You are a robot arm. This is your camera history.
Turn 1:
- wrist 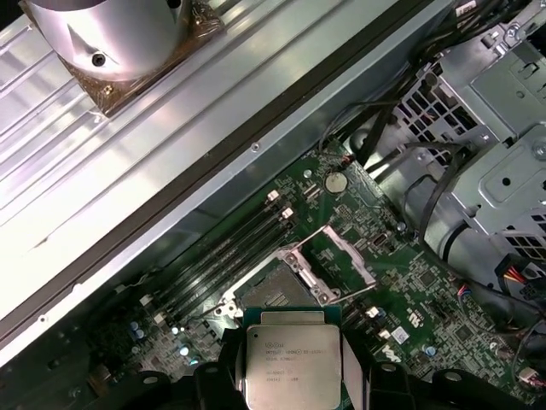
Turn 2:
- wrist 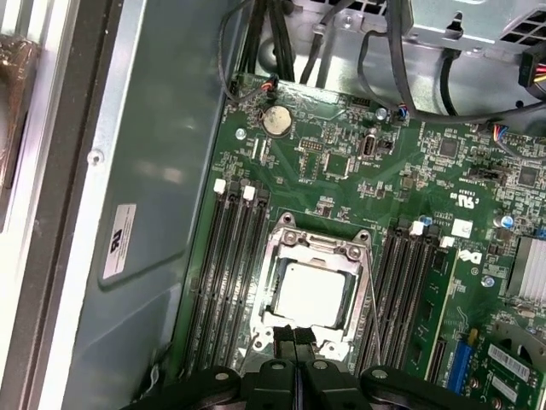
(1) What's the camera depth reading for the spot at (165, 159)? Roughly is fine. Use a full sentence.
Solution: The spot at (165, 159) has a depth from the camera of 167 mm.
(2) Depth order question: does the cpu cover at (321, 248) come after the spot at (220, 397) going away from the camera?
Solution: yes
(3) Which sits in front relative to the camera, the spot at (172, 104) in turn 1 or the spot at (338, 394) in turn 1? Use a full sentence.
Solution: The spot at (172, 104) in turn 1 and the spot at (338, 394) in turn 1 differ in depth, and the closer of them is the spot at (338, 394) in turn 1.
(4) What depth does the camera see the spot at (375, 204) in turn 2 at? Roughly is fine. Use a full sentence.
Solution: Measured from the camera, the spot at (375, 204) in turn 2 is 240 mm away.
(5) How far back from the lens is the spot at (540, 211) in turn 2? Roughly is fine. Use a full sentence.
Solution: The spot at (540, 211) in turn 2 is at a depth of 235 mm.
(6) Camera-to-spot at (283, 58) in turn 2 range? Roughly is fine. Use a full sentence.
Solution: From the lens, the spot at (283, 58) in turn 2 is about 251 mm away.
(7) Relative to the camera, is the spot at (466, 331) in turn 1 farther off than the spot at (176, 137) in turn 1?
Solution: no
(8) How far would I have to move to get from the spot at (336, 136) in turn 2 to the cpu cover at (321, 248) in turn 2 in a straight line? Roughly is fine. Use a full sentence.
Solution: The spot at (336, 136) in turn 2 and the cpu cover at (321, 248) in turn 2 sit about 81 mm from each other.
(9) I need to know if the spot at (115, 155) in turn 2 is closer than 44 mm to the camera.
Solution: no
